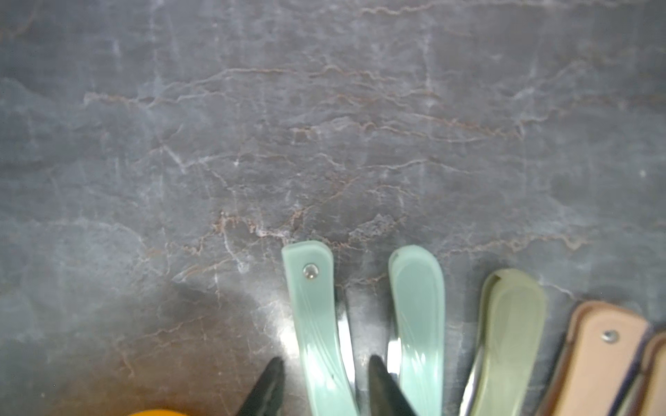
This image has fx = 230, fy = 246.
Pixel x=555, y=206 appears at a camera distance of 9.9 cm.
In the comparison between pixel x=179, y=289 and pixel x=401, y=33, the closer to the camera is pixel x=401, y=33.
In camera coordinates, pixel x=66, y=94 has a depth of 10.7 cm.
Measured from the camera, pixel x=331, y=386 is 10.8 cm away.
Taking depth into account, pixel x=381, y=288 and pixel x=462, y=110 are 8.0 cm apart.
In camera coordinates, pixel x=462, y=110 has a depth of 9.6 cm.
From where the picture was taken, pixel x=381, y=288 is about 11.0 cm away.
